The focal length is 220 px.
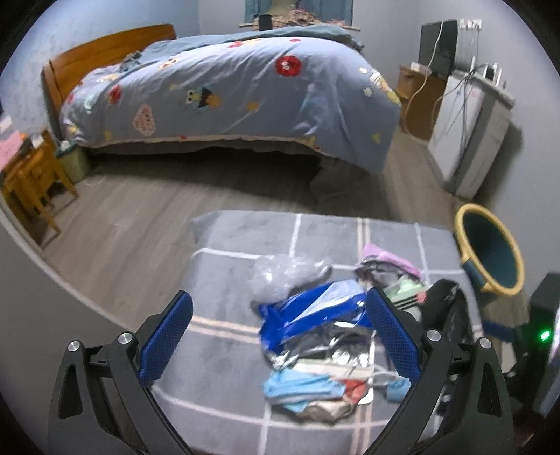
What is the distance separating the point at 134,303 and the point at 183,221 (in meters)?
0.33

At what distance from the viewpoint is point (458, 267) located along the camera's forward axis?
1.019 feet

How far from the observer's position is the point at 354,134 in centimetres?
55.2

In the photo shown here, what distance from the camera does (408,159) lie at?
100.6 cm

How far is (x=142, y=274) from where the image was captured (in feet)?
1.83

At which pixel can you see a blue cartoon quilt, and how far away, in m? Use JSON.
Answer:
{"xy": [231, 88], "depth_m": 0.573}

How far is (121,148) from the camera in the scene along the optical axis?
90.2 cm

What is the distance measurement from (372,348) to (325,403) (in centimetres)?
11.3

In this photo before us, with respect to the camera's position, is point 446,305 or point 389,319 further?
point 446,305

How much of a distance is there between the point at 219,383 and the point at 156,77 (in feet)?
3.23

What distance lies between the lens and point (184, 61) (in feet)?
1.86

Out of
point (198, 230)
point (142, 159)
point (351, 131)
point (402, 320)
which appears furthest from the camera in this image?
point (142, 159)

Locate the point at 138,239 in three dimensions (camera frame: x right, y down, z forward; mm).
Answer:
(-501, 31, 643)

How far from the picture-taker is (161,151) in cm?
86.7

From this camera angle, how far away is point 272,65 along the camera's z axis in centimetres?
50.3

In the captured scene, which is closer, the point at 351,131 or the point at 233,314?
the point at 233,314

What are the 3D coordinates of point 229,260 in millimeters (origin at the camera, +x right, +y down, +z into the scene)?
(-81, 47, 337)

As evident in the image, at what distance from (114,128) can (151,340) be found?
1211 mm
